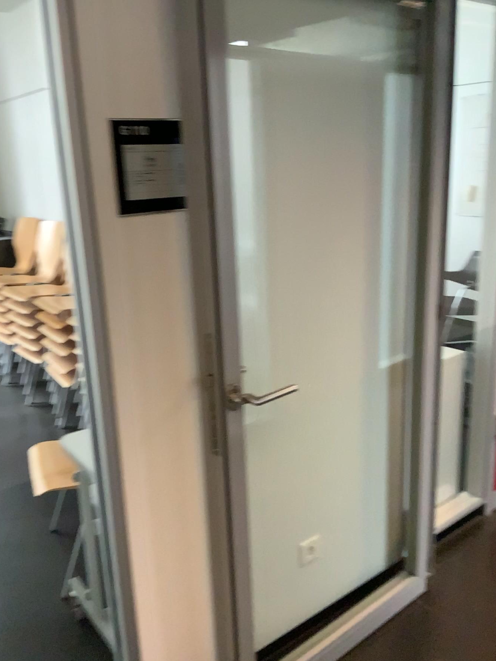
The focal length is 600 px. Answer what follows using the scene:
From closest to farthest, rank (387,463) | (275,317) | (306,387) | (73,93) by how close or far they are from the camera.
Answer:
(73,93)
(275,317)
(306,387)
(387,463)

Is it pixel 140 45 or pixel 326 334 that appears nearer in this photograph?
pixel 140 45

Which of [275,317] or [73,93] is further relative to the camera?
[275,317]

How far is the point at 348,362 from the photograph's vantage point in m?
2.03

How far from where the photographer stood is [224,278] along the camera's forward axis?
1495 millimetres

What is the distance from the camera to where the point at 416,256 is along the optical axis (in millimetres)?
2047

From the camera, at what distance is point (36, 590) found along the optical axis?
7.85 ft

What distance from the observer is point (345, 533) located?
7.22 ft

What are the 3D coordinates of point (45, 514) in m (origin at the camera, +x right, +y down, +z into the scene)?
(-0.98, 0.89, 2.90)

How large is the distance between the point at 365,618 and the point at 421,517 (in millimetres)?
403

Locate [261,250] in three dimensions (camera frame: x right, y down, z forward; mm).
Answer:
(37, -221, 1655)

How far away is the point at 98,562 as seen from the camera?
2.22 meters

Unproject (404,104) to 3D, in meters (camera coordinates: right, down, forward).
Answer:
(0.49, -0.70, 1.85)

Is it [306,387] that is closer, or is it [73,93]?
[73,93]

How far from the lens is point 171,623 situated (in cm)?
174

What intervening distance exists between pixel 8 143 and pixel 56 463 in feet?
9.29

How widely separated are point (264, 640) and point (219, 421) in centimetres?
88

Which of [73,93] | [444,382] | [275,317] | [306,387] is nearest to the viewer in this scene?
[73,93]

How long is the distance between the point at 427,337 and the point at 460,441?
32.3 inches

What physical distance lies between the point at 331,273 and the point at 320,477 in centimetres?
70

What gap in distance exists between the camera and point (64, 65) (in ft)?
4.17

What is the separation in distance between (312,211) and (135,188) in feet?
1.95

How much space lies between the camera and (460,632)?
2106 millimetres
